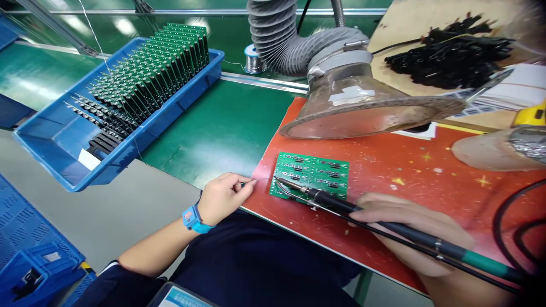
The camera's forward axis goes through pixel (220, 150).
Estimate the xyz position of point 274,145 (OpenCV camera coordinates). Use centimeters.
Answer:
(12.1, -1.6, 29.8)

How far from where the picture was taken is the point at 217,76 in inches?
15.47

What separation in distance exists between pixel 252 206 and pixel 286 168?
4.62 inches

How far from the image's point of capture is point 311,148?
0.932 ft

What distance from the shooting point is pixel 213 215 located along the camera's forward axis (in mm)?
208

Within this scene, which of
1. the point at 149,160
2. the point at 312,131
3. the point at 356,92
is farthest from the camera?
the point at 149,160

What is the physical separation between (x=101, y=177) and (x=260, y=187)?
351mm

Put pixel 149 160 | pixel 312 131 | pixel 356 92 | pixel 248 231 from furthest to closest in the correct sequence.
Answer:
1. pixel 149 160
2. pixel 248 231
3. pixel 312 131
4. pixel 356 92

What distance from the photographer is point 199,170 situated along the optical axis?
30.9 centimetres

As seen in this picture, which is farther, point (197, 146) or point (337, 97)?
point (197, 146)

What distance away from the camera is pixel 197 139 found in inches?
13.50

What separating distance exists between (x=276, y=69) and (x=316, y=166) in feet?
0.955

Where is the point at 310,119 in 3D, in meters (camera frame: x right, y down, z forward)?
(0.113, -0.053, 0.166)

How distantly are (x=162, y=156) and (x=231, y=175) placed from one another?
211mm

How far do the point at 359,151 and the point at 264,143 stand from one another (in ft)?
0.598

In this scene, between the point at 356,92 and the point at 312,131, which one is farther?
the point at 312,131

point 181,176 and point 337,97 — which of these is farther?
point 181,176

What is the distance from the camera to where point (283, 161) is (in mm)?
263

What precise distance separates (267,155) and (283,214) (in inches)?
6.02

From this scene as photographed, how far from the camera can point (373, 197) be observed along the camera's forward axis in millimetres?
163

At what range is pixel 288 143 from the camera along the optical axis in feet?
0.970

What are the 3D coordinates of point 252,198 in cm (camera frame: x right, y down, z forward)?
(6.6, 12.7, 26.8)

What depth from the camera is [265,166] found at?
0.928 ft
